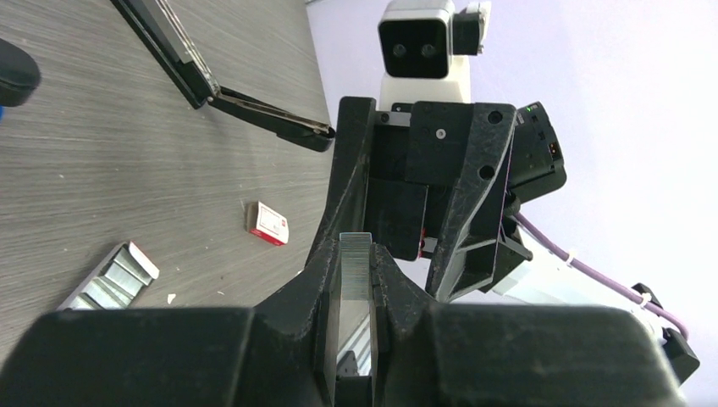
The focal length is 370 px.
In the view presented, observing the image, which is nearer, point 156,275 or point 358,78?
point 156,275

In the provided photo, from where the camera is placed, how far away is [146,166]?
1.080ft

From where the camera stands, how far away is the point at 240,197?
0.451 m

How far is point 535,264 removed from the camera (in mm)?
325

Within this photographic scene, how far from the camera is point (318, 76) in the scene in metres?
0.807

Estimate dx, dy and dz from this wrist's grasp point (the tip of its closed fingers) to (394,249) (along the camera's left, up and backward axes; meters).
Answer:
(-0.025, -0.010, -0.086)

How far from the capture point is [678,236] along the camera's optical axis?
65.6 cm

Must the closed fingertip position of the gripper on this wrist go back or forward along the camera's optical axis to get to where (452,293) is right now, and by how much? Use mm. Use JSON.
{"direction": "forward", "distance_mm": 31}

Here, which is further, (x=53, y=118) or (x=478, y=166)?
(x=53, y=118)

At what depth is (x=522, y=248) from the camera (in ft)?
1.049

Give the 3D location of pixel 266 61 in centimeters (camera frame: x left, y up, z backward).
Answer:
(14.9, 23.3, -58.8)

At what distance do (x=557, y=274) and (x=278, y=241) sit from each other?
0.329 meters

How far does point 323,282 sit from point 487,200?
0.138 metres

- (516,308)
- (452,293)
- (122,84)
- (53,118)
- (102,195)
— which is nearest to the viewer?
(516,308)

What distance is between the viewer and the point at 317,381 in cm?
6.8

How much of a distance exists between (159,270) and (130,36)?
8.78 inches

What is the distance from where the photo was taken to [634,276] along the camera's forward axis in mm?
684

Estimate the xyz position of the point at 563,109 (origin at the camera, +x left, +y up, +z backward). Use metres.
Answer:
(-0.391, 0.183, -0.691)

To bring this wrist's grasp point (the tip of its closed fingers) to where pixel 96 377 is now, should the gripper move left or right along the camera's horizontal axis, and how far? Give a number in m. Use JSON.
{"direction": "left", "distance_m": 0.019}

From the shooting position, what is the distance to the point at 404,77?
23.8 centimetres

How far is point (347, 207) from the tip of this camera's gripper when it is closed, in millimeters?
50

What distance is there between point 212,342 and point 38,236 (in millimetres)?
287

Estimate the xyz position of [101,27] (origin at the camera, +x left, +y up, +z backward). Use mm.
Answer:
(224, 155, -314)

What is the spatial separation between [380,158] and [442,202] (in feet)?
0.161

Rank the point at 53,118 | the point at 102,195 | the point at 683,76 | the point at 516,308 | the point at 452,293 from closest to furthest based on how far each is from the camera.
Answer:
the point at 516,308 < the point at 452,293 < the point at 53,118 < the point at 102,195 < the point at 683,76

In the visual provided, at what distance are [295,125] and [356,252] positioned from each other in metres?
0.300
